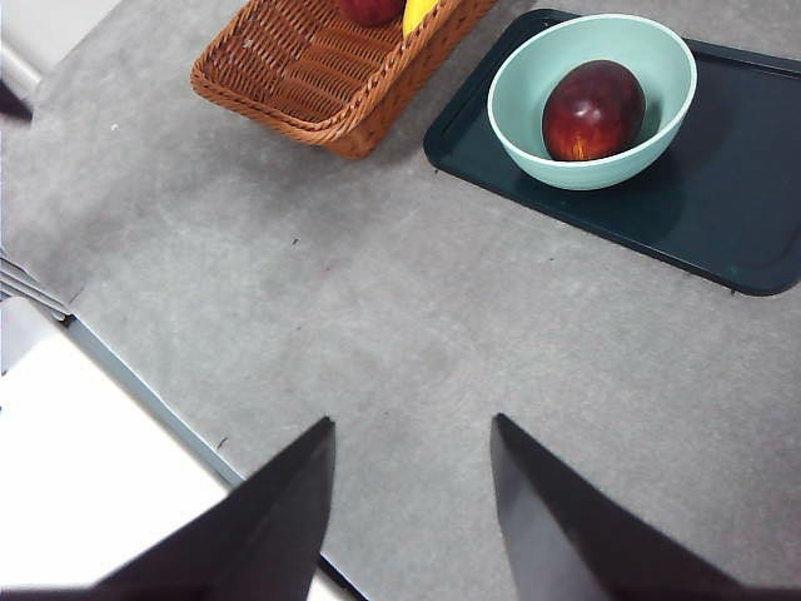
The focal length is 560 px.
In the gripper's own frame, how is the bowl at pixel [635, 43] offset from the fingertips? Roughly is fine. 6 inches to the right, 4 inches up, 11 inches forward
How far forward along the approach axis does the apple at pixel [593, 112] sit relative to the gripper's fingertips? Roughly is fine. Roughly 10 inches
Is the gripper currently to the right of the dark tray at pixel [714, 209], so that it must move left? No
